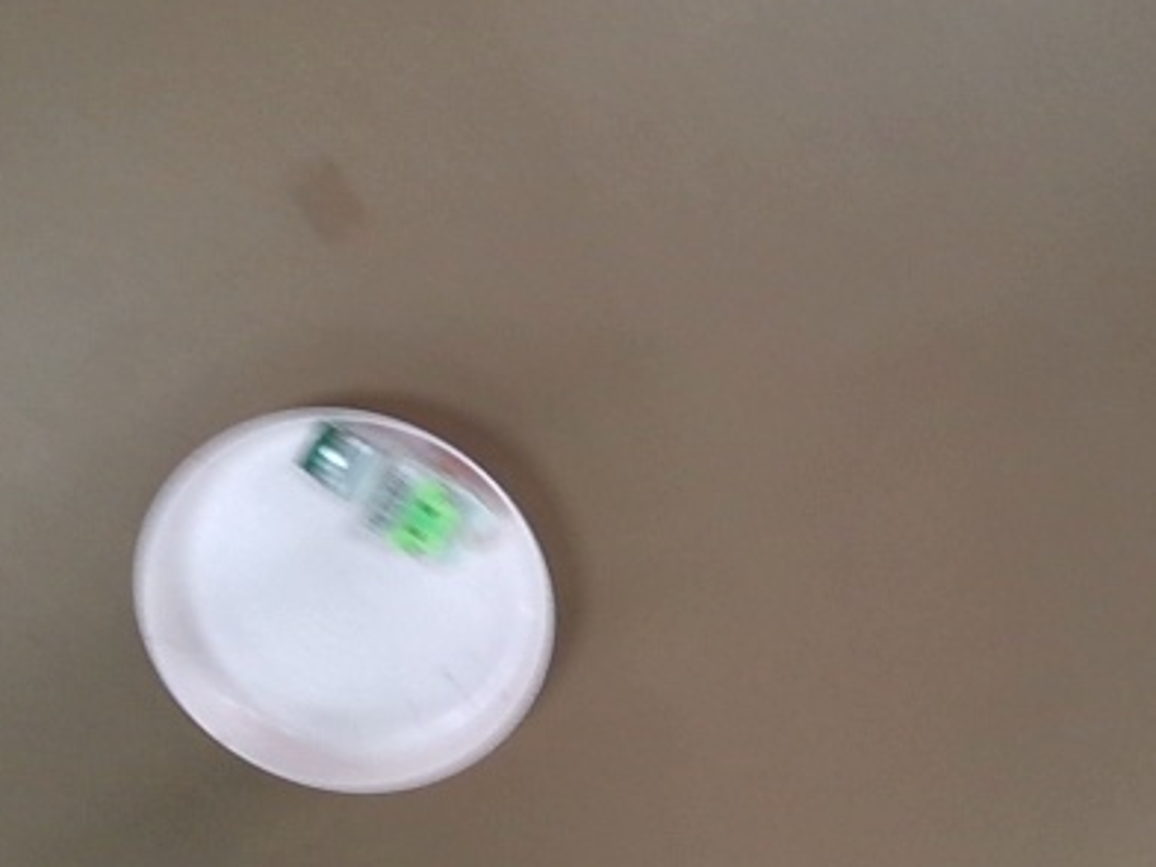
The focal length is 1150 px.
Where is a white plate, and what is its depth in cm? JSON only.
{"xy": [364, 667], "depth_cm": 54.2}
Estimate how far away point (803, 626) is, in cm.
53.9
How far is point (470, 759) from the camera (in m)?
0.559
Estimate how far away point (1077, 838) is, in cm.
57.6
